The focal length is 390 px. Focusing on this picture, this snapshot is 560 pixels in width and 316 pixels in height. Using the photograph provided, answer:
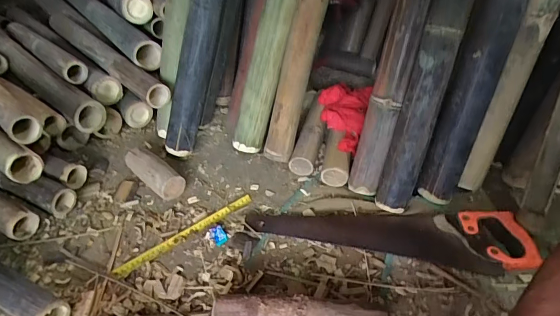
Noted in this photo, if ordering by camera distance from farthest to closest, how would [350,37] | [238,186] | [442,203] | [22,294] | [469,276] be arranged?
[350,37]
[238,186]
[442,203]
[469,276]
[22,294]

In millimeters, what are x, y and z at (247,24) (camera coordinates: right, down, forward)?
(-77, -318, 920)

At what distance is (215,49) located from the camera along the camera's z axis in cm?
85.1

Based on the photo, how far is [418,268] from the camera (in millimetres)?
657

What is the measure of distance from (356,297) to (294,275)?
0.355 feet

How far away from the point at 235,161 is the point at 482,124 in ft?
1.677

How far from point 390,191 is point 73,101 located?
70.7 centimetres

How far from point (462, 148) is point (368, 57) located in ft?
1.615

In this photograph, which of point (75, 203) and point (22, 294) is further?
point (75, 203)

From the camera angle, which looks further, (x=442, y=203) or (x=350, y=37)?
(x=350, y=37)

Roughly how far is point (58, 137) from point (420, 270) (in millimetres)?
831

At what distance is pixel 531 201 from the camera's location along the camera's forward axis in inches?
27.24

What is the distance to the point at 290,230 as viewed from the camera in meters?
0.725

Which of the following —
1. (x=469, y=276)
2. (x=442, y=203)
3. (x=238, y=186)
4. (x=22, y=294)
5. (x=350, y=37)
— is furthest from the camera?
(x=350, y=37)

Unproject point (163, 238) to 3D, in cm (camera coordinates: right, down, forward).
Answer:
(-22.2, 15.3, 73.5)

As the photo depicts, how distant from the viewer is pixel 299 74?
0.813 m

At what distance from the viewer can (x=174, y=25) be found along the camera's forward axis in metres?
0.824

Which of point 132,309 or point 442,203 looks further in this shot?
point 442,203

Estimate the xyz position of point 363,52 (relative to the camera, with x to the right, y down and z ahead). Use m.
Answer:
(0.243, -0.307, 1.128)

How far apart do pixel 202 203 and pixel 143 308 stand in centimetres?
23.9

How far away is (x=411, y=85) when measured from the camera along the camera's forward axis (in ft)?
2.188

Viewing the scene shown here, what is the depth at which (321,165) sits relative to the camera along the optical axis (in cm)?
86.6

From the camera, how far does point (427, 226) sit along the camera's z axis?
707 millimetres
